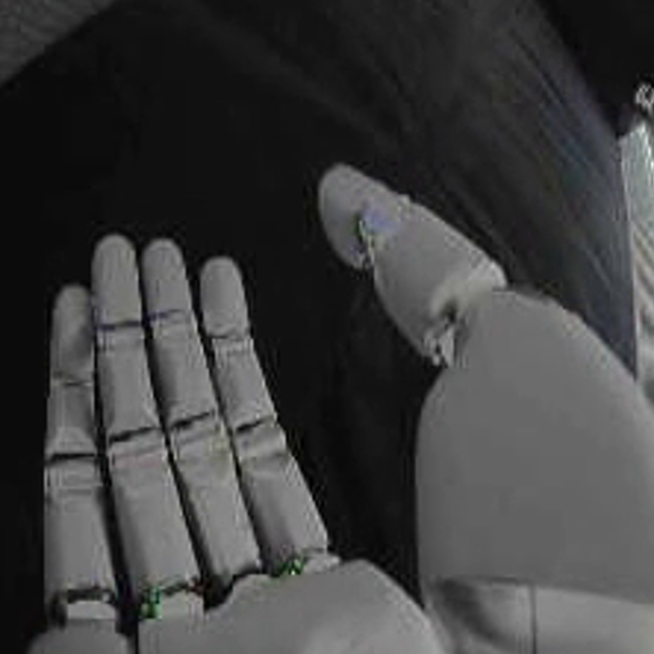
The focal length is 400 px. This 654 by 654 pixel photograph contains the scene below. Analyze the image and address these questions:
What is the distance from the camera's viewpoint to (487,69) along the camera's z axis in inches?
58.28

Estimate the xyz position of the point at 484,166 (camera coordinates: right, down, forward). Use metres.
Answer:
(0.550, -0.455, 1.285)

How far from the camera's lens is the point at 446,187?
3.687 ft

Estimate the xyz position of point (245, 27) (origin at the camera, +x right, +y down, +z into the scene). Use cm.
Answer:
(-18.6, -54.5, 79.8)

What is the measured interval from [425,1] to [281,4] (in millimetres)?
735

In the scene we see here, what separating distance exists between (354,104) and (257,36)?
0.926 ft

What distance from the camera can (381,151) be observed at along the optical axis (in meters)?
0.982

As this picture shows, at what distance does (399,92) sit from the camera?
1.080 m

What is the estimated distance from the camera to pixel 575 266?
1.614 meters

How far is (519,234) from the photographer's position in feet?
4.403

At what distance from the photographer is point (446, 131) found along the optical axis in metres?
1.188

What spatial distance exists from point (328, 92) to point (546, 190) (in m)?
1.175

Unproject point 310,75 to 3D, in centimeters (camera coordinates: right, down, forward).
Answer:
(-4.1, -48.6, 88.5)

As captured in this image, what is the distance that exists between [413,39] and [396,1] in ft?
0.449

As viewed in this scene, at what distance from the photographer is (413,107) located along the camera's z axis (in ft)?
3.633

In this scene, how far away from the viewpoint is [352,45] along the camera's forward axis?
100.4 cm
